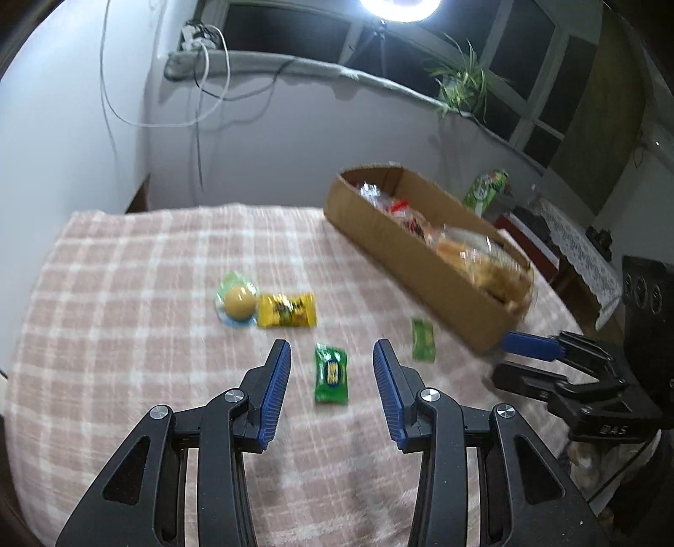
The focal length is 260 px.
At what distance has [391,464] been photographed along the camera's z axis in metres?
0.140

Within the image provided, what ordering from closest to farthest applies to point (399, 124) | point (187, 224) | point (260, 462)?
1. point (260, 462)
2. point (187, 224)
3. point (399, 124)

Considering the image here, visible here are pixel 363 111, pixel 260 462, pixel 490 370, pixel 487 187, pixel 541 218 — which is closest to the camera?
pixel 260 462

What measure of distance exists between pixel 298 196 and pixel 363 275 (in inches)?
20.80

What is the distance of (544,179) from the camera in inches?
33.44

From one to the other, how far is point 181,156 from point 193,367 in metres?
0.597

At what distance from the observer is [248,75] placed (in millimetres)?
426

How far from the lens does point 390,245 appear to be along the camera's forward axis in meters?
0.253

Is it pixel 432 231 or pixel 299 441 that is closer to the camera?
pixel 299 441

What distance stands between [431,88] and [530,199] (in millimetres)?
829

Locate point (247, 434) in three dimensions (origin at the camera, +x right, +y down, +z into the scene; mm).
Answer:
(-25, 46, 65)

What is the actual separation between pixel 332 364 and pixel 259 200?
61.7cm

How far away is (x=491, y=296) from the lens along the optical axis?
0.202m

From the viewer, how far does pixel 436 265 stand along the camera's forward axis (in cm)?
22.0

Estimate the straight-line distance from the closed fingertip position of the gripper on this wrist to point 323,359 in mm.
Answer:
56

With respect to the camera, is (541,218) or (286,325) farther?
(541,218)

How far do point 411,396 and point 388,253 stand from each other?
0.653 ft

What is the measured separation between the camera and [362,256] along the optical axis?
282 mm

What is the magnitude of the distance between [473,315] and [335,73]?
23.25 inches

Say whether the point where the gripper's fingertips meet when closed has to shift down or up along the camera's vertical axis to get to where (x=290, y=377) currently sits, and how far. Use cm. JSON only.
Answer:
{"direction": "down", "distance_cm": 3.4}

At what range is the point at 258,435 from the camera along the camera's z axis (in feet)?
0.217

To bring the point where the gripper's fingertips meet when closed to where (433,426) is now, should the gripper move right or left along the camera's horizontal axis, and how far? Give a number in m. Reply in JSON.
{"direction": "right", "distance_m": 0.029}

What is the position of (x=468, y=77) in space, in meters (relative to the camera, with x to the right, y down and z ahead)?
(0.393, -0.587, 0.496)

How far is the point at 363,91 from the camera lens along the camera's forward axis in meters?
0.525

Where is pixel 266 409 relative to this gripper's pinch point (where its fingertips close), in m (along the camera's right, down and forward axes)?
(-0.021, 0.007, -0.056)

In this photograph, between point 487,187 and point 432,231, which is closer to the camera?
point 432,231

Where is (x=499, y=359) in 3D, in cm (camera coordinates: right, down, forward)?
(18.0, 8.6, 22.8)
